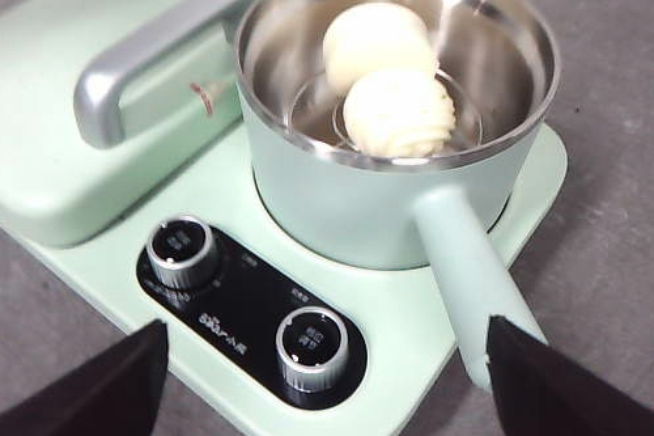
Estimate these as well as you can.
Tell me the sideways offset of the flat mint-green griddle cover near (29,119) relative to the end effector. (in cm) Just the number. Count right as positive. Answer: -16.3
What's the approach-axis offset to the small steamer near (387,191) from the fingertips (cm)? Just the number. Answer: 13.4
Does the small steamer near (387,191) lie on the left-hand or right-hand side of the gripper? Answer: right
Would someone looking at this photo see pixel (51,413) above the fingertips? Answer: no
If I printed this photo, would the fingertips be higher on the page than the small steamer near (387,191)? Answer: no
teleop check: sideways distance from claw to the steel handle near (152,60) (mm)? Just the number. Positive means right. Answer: -91
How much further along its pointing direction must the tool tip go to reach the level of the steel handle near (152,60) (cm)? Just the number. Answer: 20.9
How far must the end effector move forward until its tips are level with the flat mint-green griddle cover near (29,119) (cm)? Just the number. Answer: 21.5
